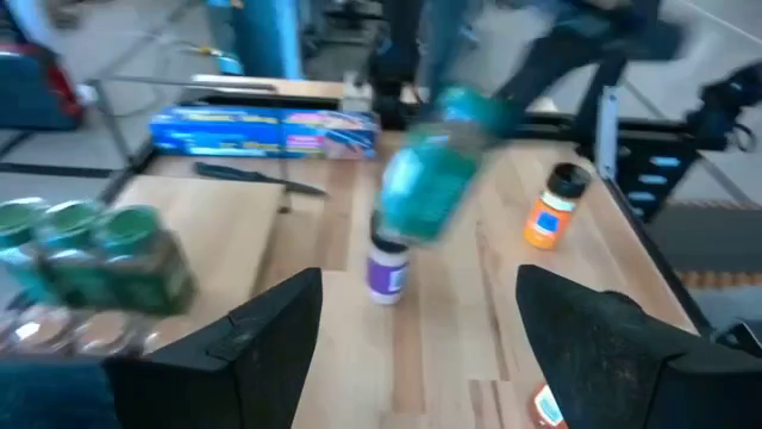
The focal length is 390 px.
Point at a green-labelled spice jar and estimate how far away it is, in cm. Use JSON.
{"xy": [147, 267], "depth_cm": 30.8}
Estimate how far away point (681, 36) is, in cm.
19.9
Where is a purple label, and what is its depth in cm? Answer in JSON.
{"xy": [387, 278], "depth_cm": 40.8}
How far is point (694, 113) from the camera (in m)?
0.75
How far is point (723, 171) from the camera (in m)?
2.25
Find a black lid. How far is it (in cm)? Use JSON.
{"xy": [569, 176], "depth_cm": 45.6}
